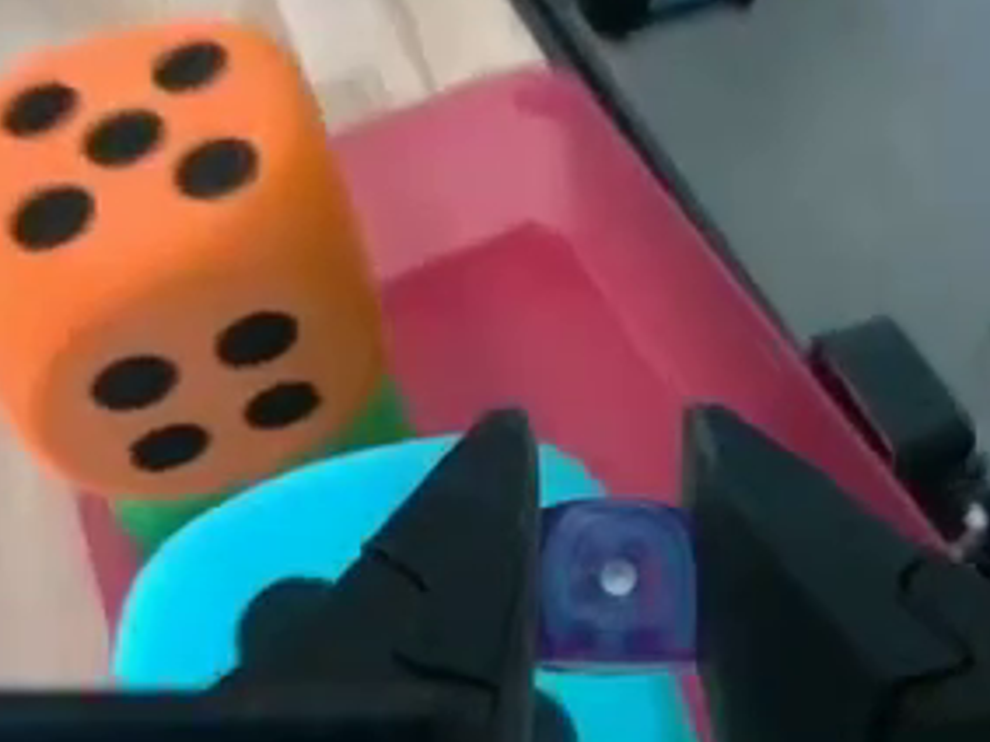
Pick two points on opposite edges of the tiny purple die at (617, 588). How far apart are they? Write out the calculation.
True size ≈ 1.3 cm
Endpoints: (617, 502), (617, 666)
Size in pixels = 666 - 502 = 164 px
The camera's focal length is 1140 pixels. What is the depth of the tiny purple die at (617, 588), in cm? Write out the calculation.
Distance = focal length * true size / size in pixels = 1140 * 1.3 / 164 = 9.0 cm
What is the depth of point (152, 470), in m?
0.245
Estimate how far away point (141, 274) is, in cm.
20.9
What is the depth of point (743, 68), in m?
1.630
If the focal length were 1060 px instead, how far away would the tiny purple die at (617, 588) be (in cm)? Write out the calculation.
Distance = focal length * true size / size in pixels = 1060 * 1.3 / 164 = 8.4 cm
